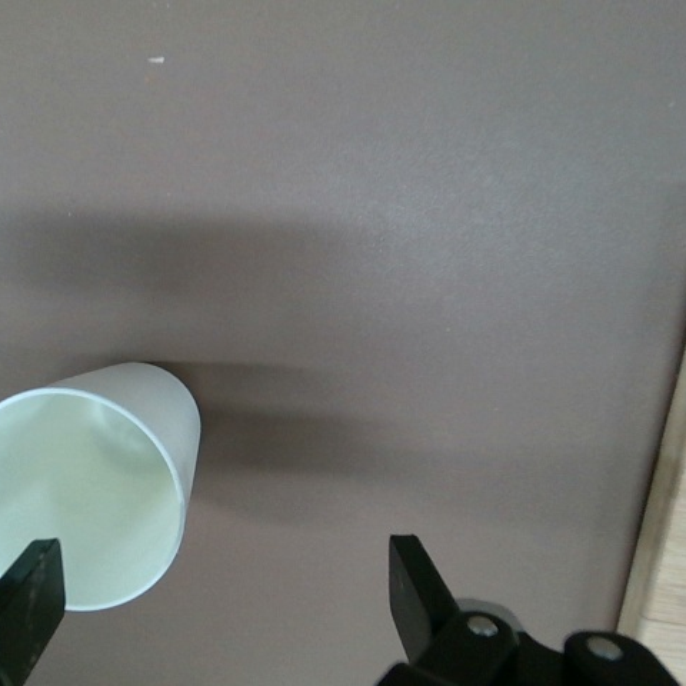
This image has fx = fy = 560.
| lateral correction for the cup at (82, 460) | left |
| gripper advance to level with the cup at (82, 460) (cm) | 7.7 |
